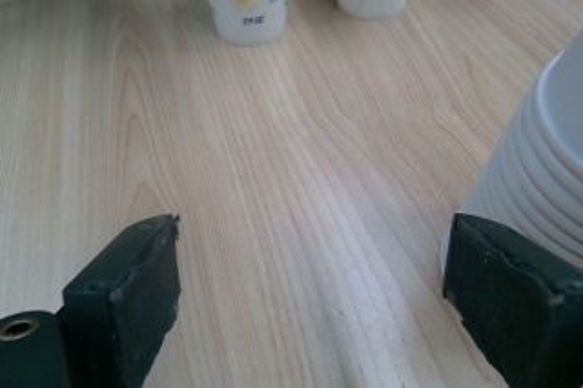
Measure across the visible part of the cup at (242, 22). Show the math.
Actual size ≈ 5.0 cm
Edges: (215, 22), (285, 22)
Size in pixels = 285 − 215 = 70 px
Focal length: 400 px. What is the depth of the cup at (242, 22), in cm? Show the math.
Depth = focal length × actual size / size in pixels = 400 × 5.0 / 70 = 28.6 cm
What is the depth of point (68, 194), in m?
0.23
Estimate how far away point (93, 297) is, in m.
0.06
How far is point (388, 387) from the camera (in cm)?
16.1
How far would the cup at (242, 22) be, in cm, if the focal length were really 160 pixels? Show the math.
Depth = focal length × actual size / size in pixels = 160 × 5.0 / 70 = 11.4 cm
